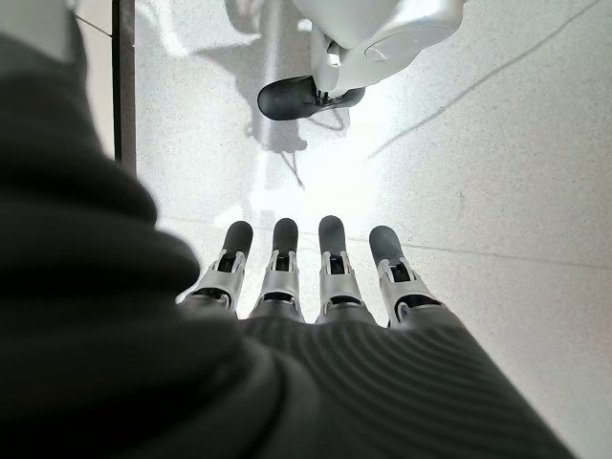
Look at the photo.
Is the point at 417,211 out past 0.79 m from the camera?
Answer: no
Work out how far the point at 534,24 is from the camera's viewpoint. (in metres) A rough figure will do.
Answer: Close to 0.41 m.
What's the length of the vector from the point at 233,147 to the point at 510,26, in metres? A rough figure will do.
Answer: I'd say 0.46 m.
From the camera, how far is the point at 510,26, in metres? A rough figure will do.
Answer: Roughly 0.41 m.
